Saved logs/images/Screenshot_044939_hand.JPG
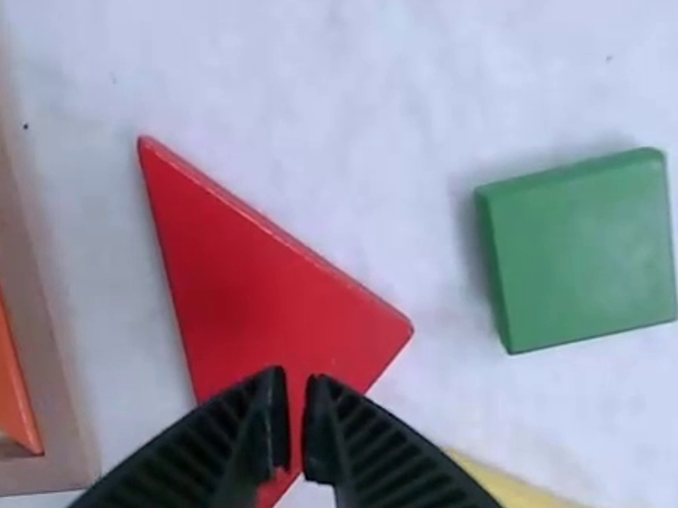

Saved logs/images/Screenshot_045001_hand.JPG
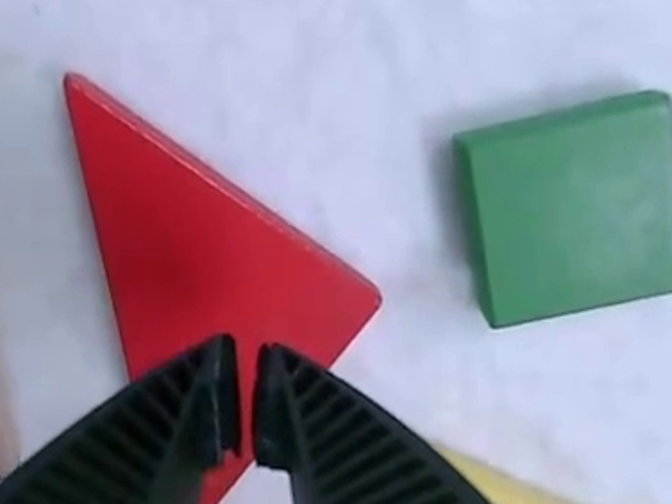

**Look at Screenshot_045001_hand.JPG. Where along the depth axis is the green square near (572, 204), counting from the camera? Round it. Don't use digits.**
six inches

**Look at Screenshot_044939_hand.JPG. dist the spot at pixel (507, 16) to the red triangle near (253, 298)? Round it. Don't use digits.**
three inches

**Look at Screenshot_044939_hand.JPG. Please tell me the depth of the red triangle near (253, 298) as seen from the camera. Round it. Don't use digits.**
six inches

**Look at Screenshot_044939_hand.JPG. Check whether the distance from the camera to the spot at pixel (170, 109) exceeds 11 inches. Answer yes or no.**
no

